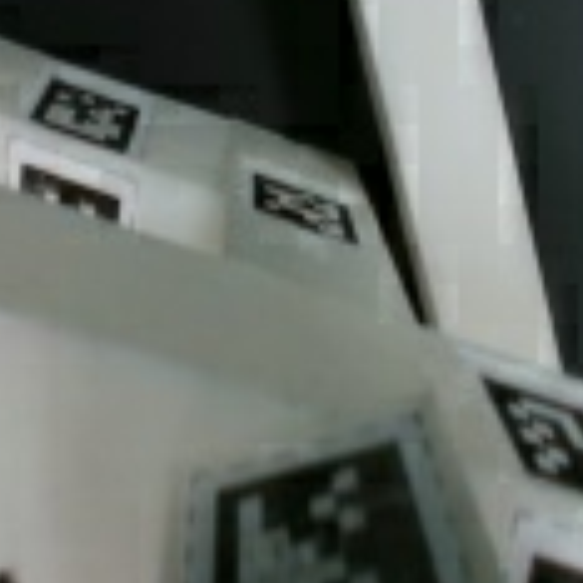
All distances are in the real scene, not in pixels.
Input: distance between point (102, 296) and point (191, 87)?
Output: Approximately 3.6in.
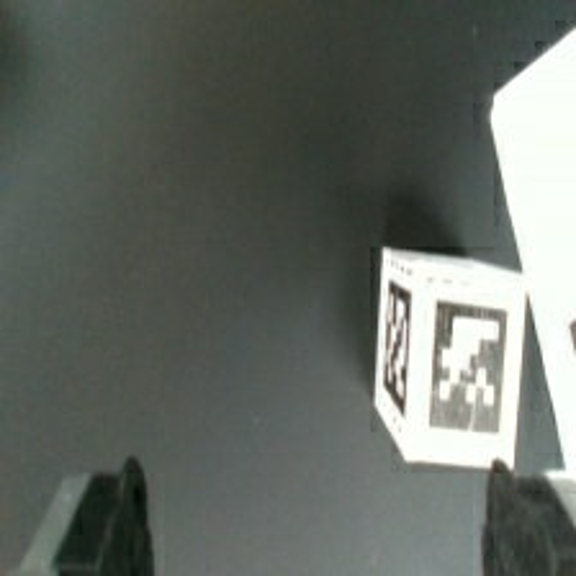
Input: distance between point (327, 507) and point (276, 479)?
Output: Approximately 0.7in.
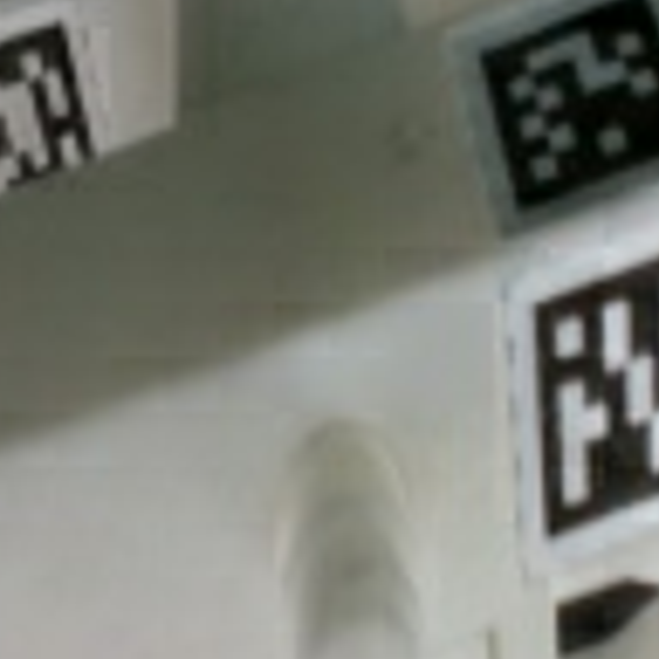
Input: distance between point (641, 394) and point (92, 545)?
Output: Approximately 2.4in.
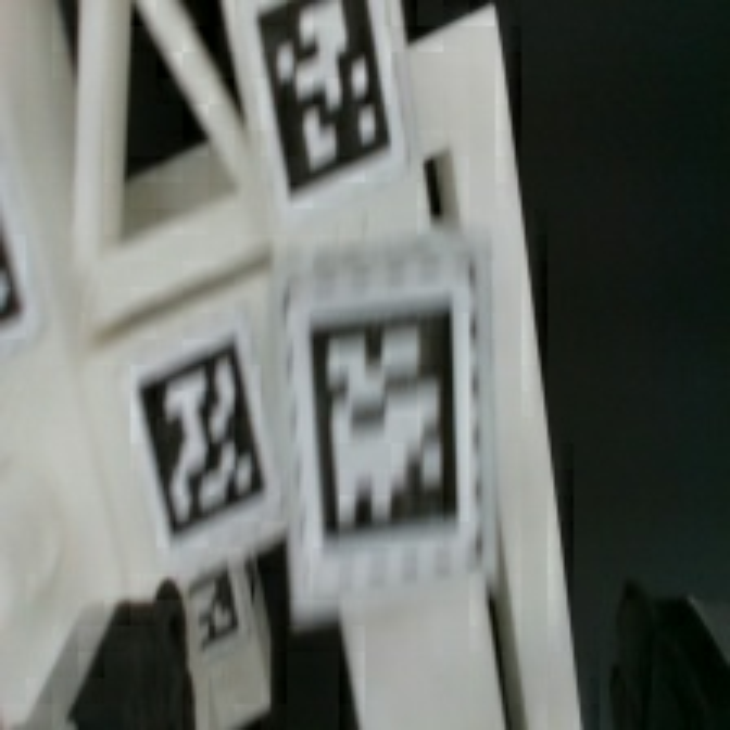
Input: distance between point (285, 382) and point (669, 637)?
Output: Approximately 2.3in.
